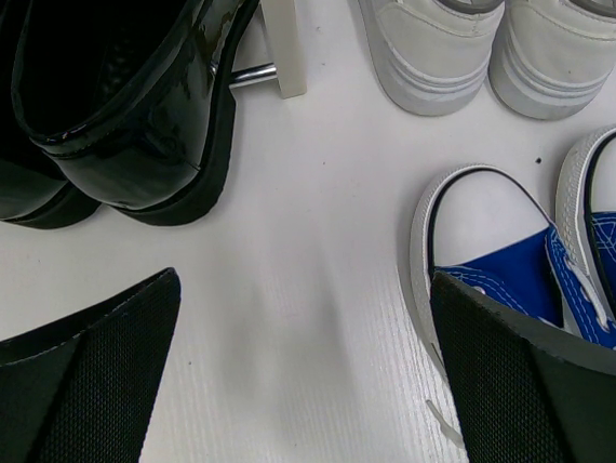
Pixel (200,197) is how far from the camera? approximately 24.4 cm
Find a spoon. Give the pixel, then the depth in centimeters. not in the image
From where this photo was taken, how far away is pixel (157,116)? approximately 17.7 cm
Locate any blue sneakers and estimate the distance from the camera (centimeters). (524,276), 22.4 cm
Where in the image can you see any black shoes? (125,114)
